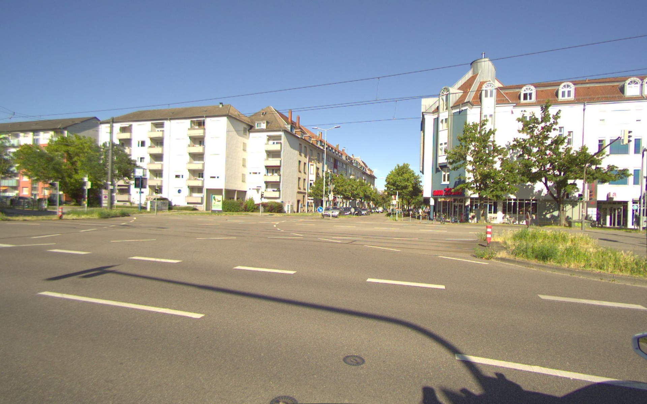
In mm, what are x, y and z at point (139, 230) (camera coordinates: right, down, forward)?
(-8139, 1103, 14471)

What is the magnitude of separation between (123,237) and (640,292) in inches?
563

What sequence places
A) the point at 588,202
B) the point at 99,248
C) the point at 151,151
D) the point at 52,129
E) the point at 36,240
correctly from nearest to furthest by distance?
the point at 99,248
the point at 36,240
the point at 588,202
the point at 151,151
the point at 52,129

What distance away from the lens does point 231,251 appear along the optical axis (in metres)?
9.31

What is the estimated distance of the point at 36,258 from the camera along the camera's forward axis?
305 inches

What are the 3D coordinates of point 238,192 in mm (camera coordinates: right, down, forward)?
(-15902, -2112, 60049)

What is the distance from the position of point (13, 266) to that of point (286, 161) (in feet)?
177

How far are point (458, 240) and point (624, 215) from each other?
36.3 meters

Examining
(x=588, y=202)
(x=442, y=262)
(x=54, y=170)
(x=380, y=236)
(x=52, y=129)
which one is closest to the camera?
(x=442, y=262)

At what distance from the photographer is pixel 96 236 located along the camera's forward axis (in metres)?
11.9

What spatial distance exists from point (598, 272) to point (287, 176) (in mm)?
55291

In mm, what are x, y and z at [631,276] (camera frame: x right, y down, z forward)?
(6261, 1424, 6803)

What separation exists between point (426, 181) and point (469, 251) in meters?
35.7

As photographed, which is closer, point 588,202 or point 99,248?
point 99,248

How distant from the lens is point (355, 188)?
79884 mm

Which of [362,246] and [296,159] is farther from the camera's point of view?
[296,159]

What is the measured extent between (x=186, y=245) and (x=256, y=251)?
8.66ft

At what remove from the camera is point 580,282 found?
6595 millimetres

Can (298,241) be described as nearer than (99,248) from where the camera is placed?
No

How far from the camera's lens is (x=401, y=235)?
15719mm

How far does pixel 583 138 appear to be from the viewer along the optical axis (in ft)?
126

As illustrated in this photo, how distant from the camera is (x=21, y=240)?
34.5 feet

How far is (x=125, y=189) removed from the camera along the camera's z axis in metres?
60.5
